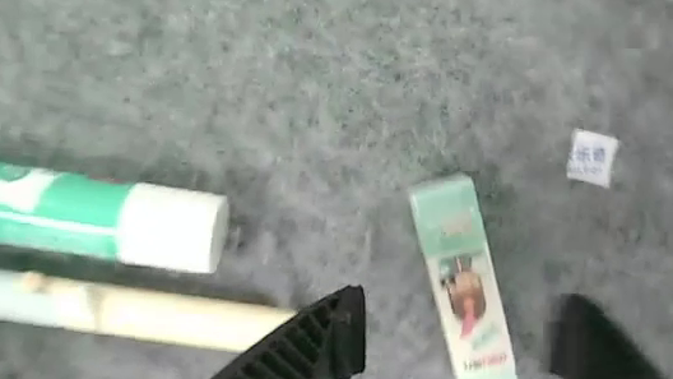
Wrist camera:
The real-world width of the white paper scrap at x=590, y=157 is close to 0.013 meters.
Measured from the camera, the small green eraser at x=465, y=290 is 0.160 meters away.
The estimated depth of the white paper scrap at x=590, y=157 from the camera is 0.166 meters.
